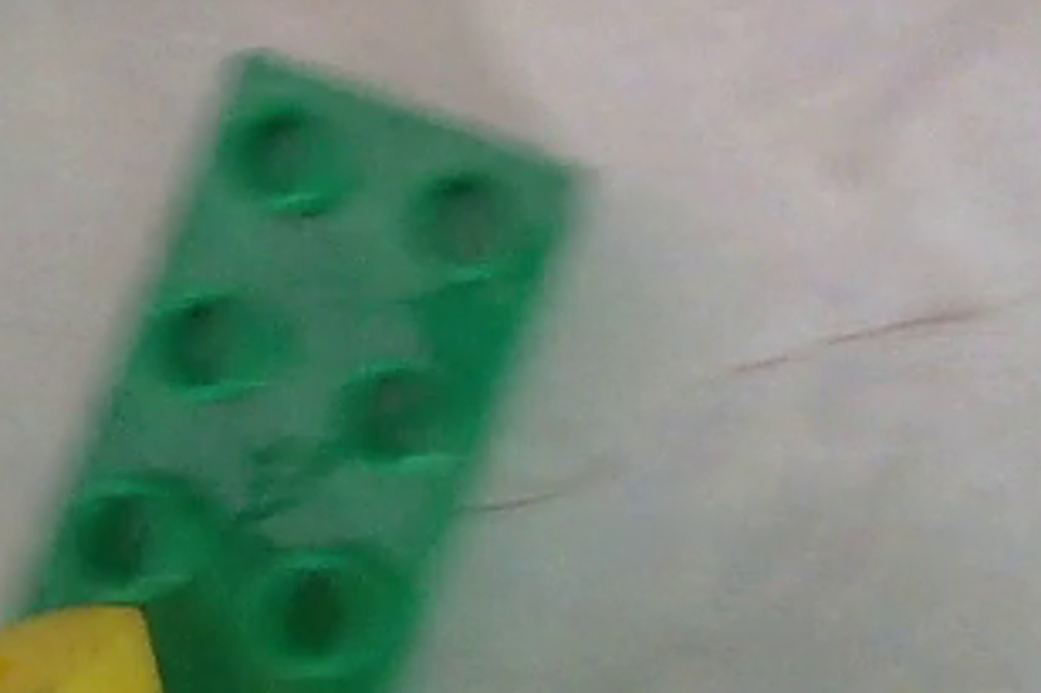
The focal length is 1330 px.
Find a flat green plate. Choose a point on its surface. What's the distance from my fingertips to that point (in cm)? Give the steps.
Where the fingertips would meet: at (603, 674), depth ≈ 9.3 cm
Flat green plate: at (322, 454), depth ≈ 10.5 cm
Ahead = object depth − fingertip depth = 10.5 − 9.3 = 1.2 cm
Right of the fingertips ≈ -2.2 cm
Down from the fingertips ≈ -1.3 cm
Straight-line distance = √(ahead² + right² + down²) = √(1.2² + (-2.2)² + (-1.3)²) = 2.8 cm
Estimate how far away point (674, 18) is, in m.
0.131
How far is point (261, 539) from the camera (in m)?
0.104
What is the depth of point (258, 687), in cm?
10.2
